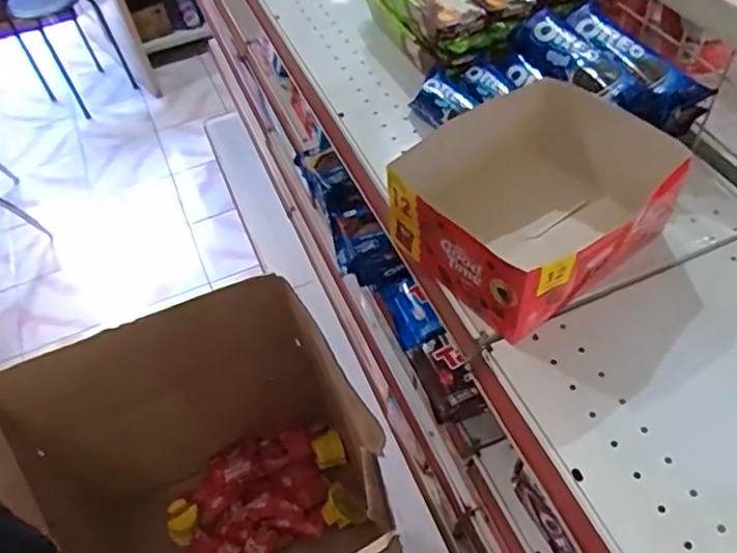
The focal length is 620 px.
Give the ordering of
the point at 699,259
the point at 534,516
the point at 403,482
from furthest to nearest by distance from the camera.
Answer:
the point at 403,482 → the point at 534,516 → the point at 699,259

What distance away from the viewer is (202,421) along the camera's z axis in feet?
3.33

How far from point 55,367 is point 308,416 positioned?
0.42 m

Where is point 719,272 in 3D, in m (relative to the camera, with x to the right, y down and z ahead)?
(0.293, -0.003, 0.515)

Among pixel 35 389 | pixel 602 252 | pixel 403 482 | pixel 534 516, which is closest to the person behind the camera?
pixel 602 252

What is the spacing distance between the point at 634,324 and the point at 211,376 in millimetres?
666

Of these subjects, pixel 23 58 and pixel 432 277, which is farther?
pixel 23 58

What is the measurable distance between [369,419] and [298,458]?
15.32 inches

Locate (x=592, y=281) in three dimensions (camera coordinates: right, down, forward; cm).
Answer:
(18.7, 0.5, 51.7)

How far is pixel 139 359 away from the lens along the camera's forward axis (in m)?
0.88

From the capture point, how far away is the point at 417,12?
68.9 centimetres

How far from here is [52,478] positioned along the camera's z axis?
0.95 metres

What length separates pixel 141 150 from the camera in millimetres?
2348

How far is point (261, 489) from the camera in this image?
1.02 meters

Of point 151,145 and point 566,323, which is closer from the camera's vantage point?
point 566,323

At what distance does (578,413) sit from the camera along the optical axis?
444 millimetres

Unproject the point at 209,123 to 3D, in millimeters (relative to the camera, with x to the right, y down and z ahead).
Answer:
(-571, -547, 2270)

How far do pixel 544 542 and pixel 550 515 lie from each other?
0.101ft

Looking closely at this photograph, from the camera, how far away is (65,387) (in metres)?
0.86

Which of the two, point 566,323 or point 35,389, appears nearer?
point 566,323

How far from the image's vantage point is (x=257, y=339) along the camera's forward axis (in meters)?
0.94

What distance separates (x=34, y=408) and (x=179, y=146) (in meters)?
1.71

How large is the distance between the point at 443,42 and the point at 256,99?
2.561 ft
